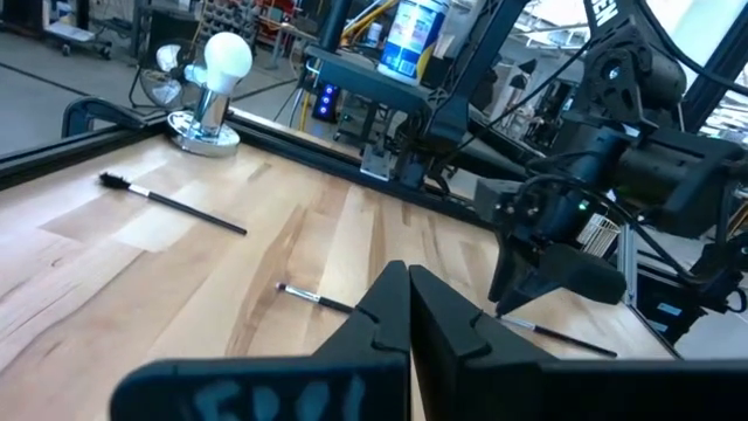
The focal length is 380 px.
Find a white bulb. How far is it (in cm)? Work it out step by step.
Pixel: (227, 48)
Edge pixels: (228, 33), (228, 94)
Apparent size = 94 - 33 = 61 px
Real size ≈ 7.5 cm
Distance = focal length × real size / apparent size = 380 × 7.5 / 61 = 46.7 cm
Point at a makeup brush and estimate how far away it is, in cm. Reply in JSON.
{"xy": [112, 181], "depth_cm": 36.8}
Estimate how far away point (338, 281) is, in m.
0.366
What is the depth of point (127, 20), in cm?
353.5
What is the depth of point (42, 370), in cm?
20.0
